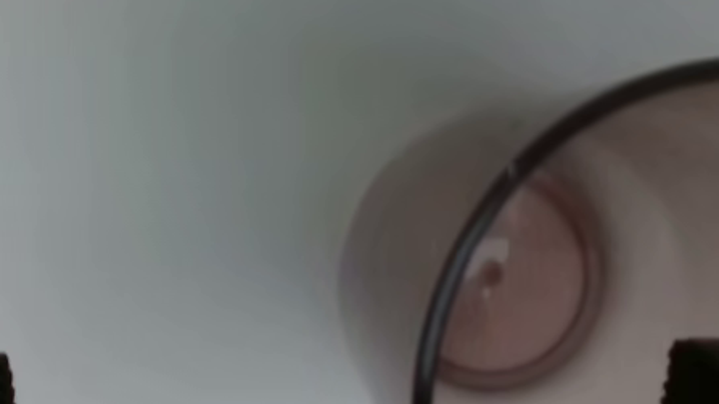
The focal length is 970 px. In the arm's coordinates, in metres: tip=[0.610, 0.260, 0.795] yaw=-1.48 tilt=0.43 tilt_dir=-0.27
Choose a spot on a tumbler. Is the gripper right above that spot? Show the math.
Tumbler: pixel (560, 280)
Spot straight below the gripper: (272, 290)
Offset right in the image ≈ 0.058 m
Offset up in the image ≈ 0.000 m
Image right, in the arm's axes = (cos(yaw), sin(yaw)) = (cos(-1.48), sin(-1.48)) = (0.091, -0.996)
Image up, in the arm's axes = (-sin(yaw), cos(yaw)) = (0.996, 0.091)
Move = offset right × image right + offset up × image up = 0.058 × (0.091, -0.996) + 0.000 × (0.996, 0.091) = (0.005, -0.058) m
Target = tip + move = (0.610, 0.260) + (0.005, -0.058) = (0.615, 0.202) m
Length of the move = √(0.005² + (-0.058)²) = 0.058 m
Lined up (within 0.02 m)? 0.058 ≥ 0.02, so no
